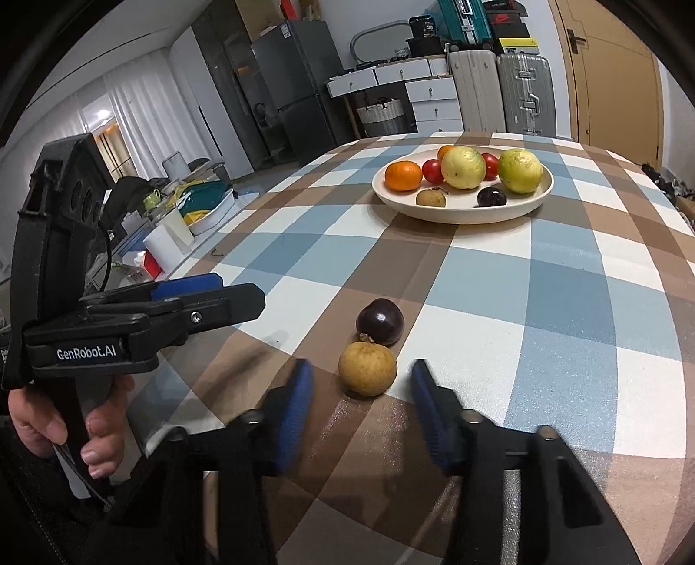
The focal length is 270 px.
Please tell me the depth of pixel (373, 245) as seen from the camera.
230 mm
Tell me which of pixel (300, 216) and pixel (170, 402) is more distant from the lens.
pixel (300, 216)
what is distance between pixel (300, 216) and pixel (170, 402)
258 mm
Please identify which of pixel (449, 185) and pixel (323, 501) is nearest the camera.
pixel (323, 501)
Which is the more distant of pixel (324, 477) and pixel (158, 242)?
pixel (158, 242)
